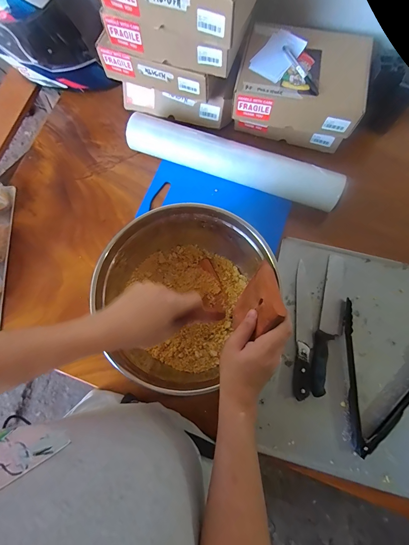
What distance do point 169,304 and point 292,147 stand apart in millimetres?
570

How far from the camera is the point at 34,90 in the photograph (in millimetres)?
714

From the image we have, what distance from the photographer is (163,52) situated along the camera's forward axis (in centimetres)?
54.1

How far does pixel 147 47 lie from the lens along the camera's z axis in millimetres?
541

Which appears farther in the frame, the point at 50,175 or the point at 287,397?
the point at 50,175

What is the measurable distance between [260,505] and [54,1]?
951 millimetres

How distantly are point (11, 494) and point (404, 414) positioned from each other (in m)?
0.617

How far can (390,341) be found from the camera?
1.829 feet

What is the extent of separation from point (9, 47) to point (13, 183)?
0.293 meters

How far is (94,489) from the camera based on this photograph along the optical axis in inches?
8.95

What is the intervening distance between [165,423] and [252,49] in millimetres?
740

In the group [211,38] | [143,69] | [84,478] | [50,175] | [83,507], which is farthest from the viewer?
[50,175]

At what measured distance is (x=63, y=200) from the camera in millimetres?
650

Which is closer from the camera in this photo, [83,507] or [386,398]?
[83,507]

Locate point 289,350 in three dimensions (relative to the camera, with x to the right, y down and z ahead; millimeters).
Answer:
(178, 163, 554)

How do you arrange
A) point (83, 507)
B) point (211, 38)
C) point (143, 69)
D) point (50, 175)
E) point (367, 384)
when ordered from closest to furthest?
point (83, 507)
point (211, 38)
point (367, 384)
point (143, 69)
point (50, 175)

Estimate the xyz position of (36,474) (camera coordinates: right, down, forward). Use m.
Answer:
(-0.136, 0.163, 0.214)

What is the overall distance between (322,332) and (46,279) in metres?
0.622

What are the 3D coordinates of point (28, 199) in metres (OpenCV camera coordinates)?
(-0.436, -0.182, 0.657)

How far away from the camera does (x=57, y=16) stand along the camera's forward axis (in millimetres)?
601

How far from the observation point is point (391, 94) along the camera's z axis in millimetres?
570

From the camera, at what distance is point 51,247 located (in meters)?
0.618
